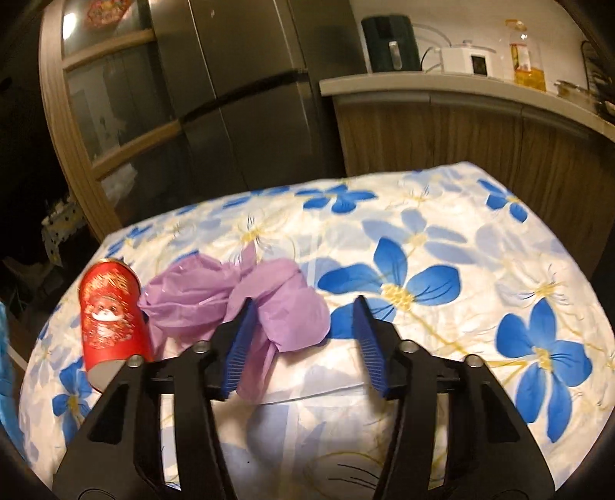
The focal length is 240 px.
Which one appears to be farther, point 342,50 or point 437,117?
point 342,50

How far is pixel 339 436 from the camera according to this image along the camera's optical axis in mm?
81

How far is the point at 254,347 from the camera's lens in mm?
113

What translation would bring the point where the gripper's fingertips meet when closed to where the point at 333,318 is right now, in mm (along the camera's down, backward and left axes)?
(9, -8, -16)

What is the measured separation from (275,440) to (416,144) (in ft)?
2.491

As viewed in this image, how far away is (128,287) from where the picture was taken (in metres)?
0.135

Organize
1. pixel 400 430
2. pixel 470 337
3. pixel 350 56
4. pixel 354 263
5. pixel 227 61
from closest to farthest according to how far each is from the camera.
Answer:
pixel 400 430 < pixel 470 337 < pixel 354 263 < pixel 227 61 < pixel 350 56

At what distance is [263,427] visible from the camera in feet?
0.297

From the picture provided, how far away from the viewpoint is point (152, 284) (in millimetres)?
125

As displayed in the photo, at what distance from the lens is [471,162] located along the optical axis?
21.36 inches

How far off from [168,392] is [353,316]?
0.354 feet

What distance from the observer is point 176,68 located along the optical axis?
695mm

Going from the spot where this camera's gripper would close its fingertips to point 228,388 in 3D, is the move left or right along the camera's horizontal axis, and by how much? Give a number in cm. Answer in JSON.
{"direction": "left", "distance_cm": 2.7}

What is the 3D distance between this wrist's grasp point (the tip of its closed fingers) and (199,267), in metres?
0.072

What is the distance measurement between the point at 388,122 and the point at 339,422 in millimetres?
747

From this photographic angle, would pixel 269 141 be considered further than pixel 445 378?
Yes

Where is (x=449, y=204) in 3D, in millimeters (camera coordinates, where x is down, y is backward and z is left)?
(-47, -235, -171)

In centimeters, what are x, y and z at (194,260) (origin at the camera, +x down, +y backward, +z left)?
(1.0, -14.2, 7.3)

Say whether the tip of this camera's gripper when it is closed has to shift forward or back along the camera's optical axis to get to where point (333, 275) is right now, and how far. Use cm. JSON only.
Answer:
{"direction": "forward", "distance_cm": 4.0}

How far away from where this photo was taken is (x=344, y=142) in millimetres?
746

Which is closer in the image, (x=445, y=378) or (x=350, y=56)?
(x=445, y=378)

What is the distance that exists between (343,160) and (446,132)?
386mm

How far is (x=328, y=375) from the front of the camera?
0.356 ft

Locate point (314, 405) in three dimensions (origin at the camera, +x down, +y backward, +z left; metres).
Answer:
(0.080, -0.097, -0.005)

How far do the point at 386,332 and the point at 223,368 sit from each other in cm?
6.3

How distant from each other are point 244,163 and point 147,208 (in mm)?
594

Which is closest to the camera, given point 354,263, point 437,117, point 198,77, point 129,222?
point 354,263
